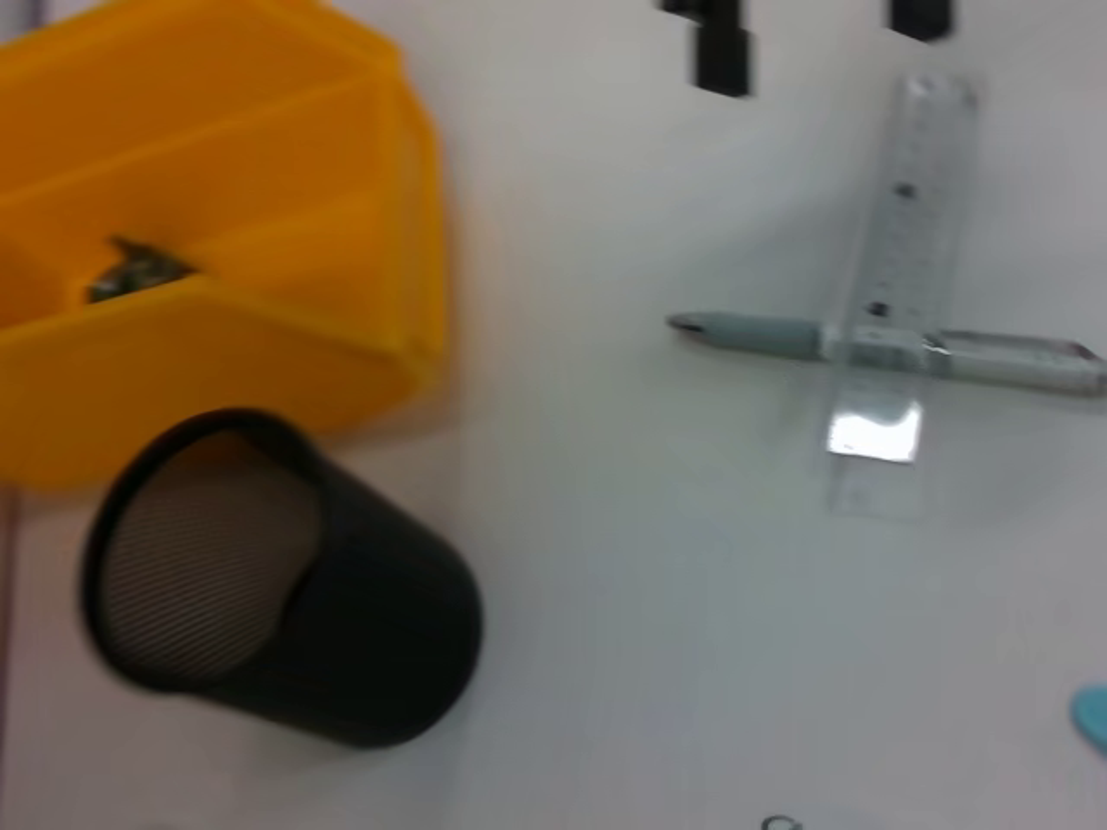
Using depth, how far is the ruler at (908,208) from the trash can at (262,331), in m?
They're about 0.220 metres apart.
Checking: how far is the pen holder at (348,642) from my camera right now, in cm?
It's roughly 29.7 centimetres from the lens.
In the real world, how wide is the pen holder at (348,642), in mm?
Maybe 74 millimetres.
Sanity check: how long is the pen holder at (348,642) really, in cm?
Around 12.7 centimetres, longest side.
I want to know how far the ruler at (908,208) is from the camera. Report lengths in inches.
14.3 inches, roughly.
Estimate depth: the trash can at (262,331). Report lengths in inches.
The depth is 13.2 inches.
